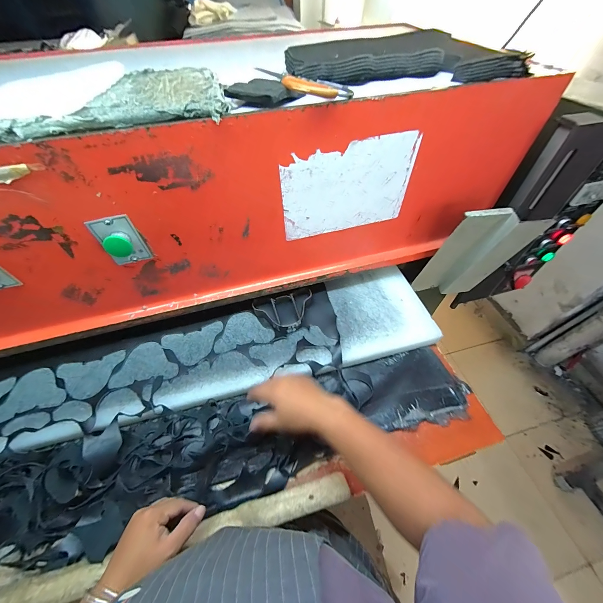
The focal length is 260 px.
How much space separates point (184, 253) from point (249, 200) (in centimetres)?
15.8

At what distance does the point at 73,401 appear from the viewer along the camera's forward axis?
1.675ft

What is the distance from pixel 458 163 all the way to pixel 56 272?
753mm

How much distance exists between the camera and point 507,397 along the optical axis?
1.52 meters

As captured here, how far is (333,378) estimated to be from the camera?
57.2 centimetres

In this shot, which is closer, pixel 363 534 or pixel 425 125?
pixel 425 125

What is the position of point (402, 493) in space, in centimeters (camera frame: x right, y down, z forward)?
(12.2, 23.4, 32.0)

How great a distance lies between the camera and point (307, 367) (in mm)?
550

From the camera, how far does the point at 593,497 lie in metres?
1.24

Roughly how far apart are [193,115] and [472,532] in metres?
0.56

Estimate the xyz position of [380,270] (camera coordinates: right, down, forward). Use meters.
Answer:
(0.211, -0.083, 0.704)

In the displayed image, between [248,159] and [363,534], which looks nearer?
[248,159]

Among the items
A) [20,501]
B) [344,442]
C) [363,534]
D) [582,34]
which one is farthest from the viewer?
[582,34]

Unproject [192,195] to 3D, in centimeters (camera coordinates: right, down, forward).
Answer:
(-17.1, -16.6, 41.4)

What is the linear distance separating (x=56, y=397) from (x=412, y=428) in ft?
2.25

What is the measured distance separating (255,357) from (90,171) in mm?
406

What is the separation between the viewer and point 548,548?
108.0cm

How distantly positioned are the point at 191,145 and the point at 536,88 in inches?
21.73

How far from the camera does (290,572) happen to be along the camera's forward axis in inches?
8.31

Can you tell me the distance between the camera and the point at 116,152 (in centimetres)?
34.2

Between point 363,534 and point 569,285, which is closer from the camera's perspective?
point 363,534

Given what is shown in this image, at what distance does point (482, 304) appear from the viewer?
71.16 inches

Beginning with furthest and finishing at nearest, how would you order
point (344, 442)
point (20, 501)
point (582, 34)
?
point (582, 34)
point (20, 501)
point (344, 442)
